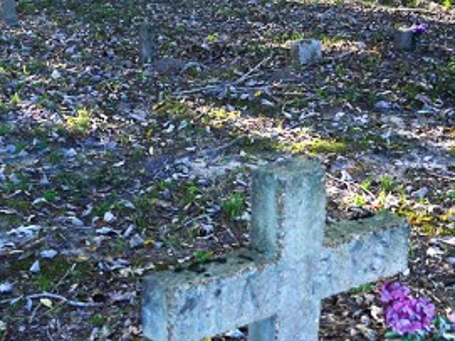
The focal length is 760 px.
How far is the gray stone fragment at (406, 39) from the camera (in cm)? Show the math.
Edge pixels: (392, 38), (419, 38)
Physical size across the line of sight ≈ 27.7 cm
Apparent size = 419 - 392 = 27 px
Depth = focal length × physical size / apparent size = 760 × 27.7 / 27 = 779.7 cm
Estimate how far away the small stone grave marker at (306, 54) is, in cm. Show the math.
Edge pixels: (290, 52), (322, 52)
Physical size across the line of sight ≈ 31.8 cm
Apparent size = 322 - 290 = 32 px
Depth = focal length × physical size / apparent size = 760 × 31.8 / 32 = 755.2 cm
